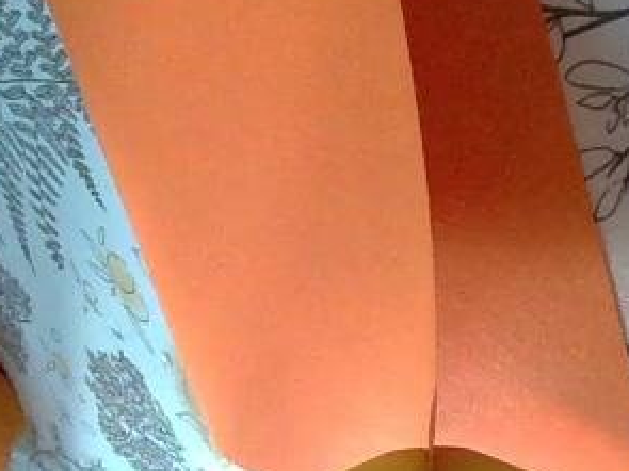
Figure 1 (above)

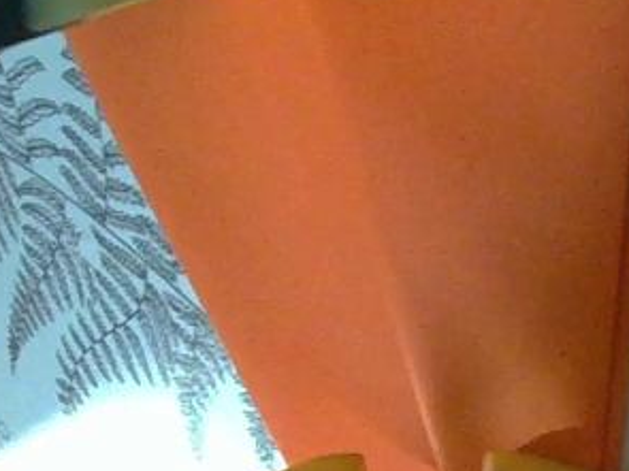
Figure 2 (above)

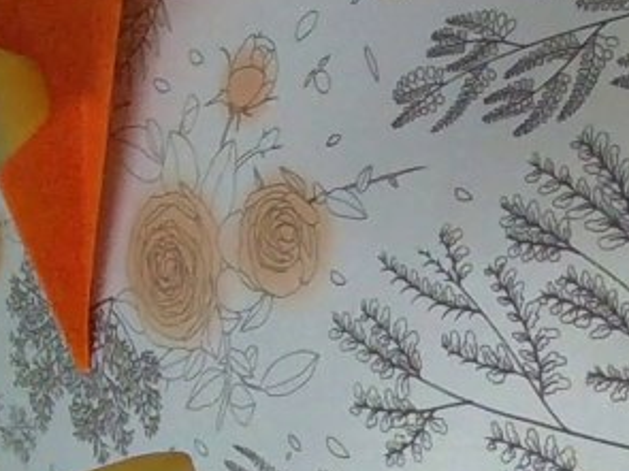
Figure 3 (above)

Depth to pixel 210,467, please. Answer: 0.217 m
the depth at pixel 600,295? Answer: 0.140 m
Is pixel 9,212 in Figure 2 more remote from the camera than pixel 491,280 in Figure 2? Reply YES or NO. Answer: YES
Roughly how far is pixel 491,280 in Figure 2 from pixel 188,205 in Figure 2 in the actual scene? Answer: 0.051 m
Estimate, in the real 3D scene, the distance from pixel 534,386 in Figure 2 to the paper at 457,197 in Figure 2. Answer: 0.021 m
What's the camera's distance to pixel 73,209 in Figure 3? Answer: 0.246 m
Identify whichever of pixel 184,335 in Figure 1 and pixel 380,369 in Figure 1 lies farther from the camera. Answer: pixel 184,335 in Figure 1
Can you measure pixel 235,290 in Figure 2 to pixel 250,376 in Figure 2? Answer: 0.013 m
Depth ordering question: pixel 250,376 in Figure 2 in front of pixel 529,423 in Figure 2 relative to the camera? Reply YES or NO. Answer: NO
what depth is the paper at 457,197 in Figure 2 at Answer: 0.084 m
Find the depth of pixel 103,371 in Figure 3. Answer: 0.249 m
